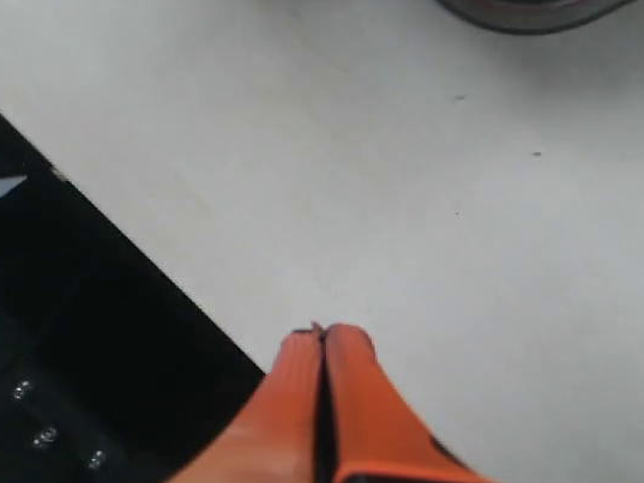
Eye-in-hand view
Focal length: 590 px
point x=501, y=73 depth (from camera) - 23.8cm
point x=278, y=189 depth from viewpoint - 26.9cm
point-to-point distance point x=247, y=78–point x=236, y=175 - 4.4cm
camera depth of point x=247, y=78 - 25.8cm
